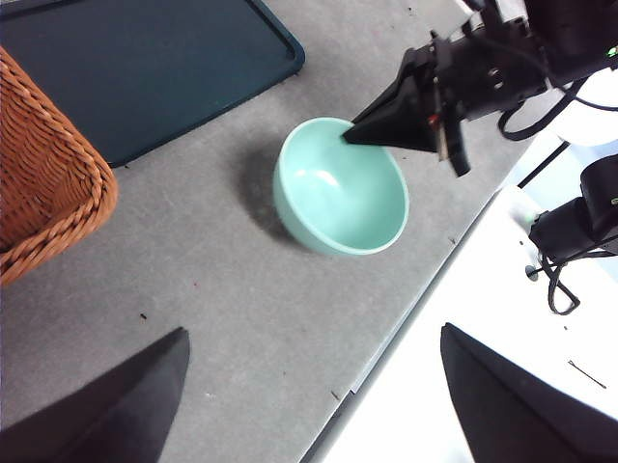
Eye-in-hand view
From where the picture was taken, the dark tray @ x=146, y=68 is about 39 cm away.
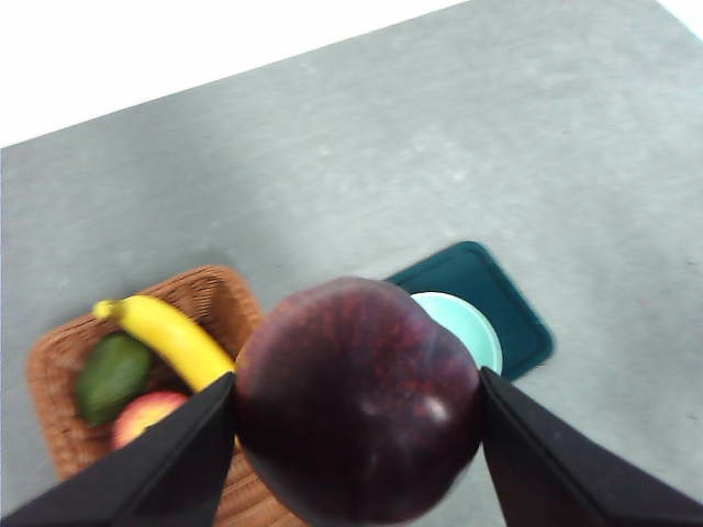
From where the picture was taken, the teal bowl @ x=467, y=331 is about 51 cm away.
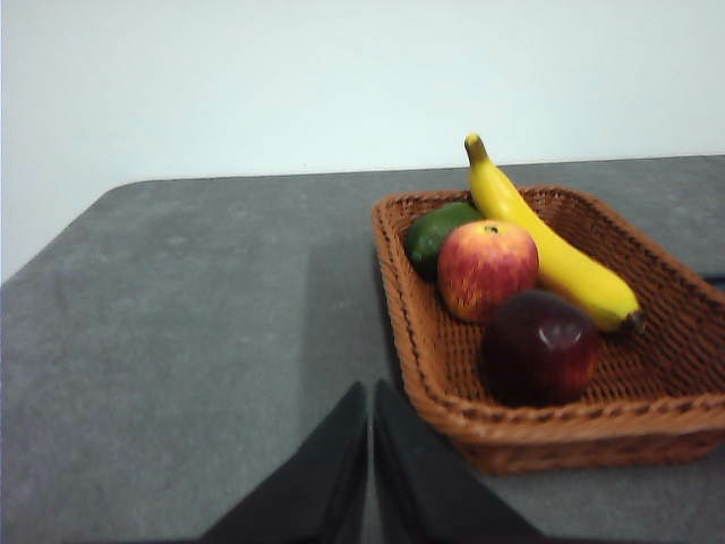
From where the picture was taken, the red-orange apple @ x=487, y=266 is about 33 cm away.
